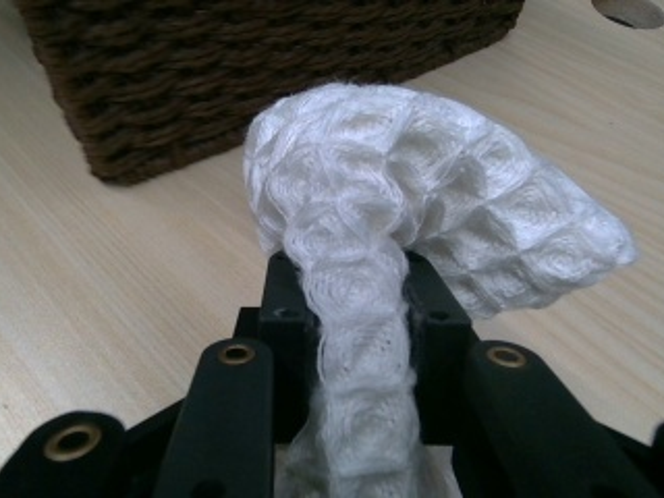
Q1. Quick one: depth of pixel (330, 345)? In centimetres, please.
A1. 7.7 cm

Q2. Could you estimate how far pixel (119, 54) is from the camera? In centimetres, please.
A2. 15.1 cm

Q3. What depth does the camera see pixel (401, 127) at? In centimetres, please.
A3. 9.0 cm

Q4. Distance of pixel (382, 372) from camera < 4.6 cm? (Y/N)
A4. N

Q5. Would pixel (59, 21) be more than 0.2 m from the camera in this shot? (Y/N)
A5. N

